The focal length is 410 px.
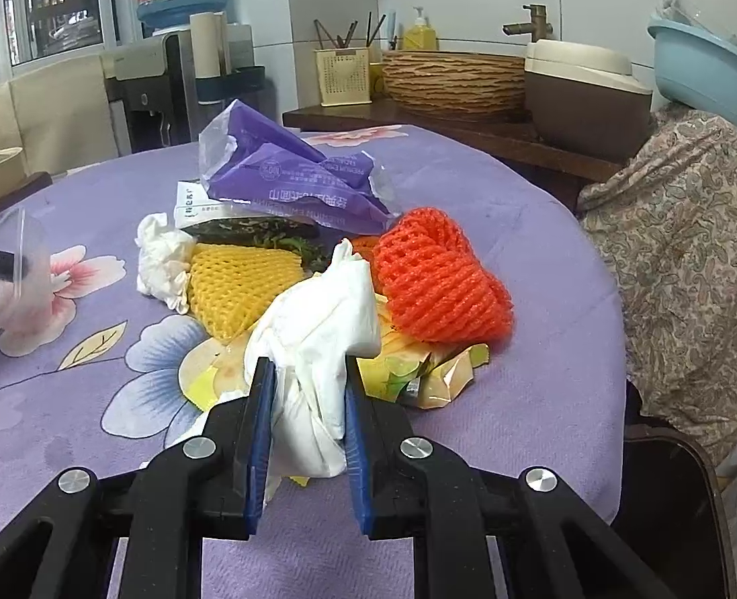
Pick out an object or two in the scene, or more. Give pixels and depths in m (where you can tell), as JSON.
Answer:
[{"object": "woven basket", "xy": [453, 78], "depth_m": 0.712}, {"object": "dark bin", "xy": [674, 515]}, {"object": "crumpled white tissue", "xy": [320, 341], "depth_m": 0.111}, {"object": "water dispenser", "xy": [173, 37]}]

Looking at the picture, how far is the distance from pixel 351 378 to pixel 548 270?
0.23 meters

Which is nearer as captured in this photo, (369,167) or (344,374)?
(344,374)

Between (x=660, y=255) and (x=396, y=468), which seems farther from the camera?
(x=660, y=255)

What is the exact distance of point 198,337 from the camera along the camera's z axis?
0.809 ft

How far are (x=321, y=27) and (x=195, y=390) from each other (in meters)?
1.06

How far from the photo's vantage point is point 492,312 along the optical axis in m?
0.21

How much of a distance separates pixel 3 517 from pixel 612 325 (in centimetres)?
37.3

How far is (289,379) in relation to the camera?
10.9 cm

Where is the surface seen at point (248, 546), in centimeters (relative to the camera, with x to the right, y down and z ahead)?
(-4.4, 10.1, 14.1)

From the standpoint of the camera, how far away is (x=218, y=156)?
0.27 metres

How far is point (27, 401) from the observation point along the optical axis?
0.18 meters

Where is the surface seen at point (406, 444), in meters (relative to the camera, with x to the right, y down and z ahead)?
(0.008, 0.029, 0.080)

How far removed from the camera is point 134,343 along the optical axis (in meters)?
0.24

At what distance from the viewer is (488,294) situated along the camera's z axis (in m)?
0.21

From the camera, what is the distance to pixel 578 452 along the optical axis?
177 mm

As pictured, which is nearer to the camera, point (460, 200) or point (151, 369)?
point (151, 369)

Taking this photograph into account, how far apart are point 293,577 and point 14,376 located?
0.22 metres
